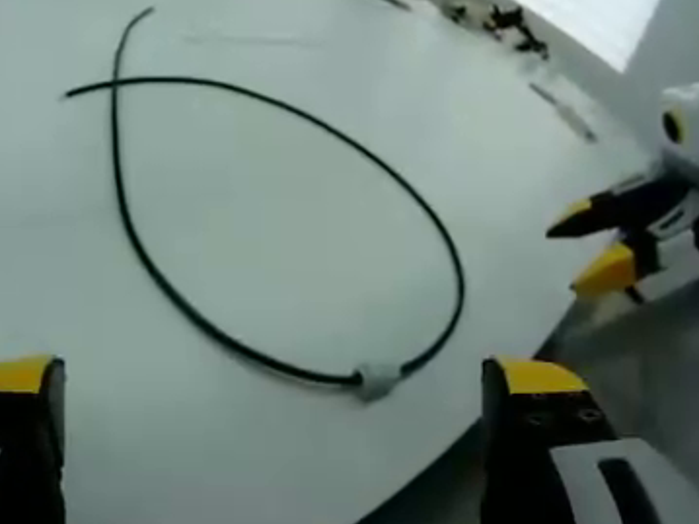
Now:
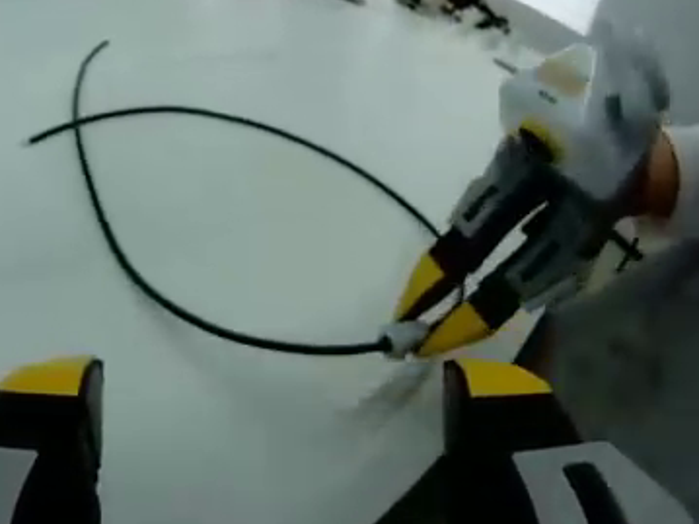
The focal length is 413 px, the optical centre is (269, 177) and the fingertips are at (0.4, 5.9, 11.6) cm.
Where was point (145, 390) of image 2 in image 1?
[133, 363]
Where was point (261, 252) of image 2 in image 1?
[281, 238]
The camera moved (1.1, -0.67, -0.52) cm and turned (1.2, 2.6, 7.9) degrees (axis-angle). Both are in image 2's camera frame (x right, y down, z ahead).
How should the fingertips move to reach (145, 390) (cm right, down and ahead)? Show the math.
In image 1: (133, 363)
Lens distortion: too large to triangulate
Depth ≈ 21.7 cm
Right of the camera ≈ -7.5 cm
Down from the camera ≈ 12.8 cm
From the fingertips = (right, down, depth) - fingertips = (-7.5, 12.8, 21.7) - (0.4, 5.9, 11.6) = (-7.9, 6.9, 10.1) cm
If I closed now, would that point be between the fingertips? no
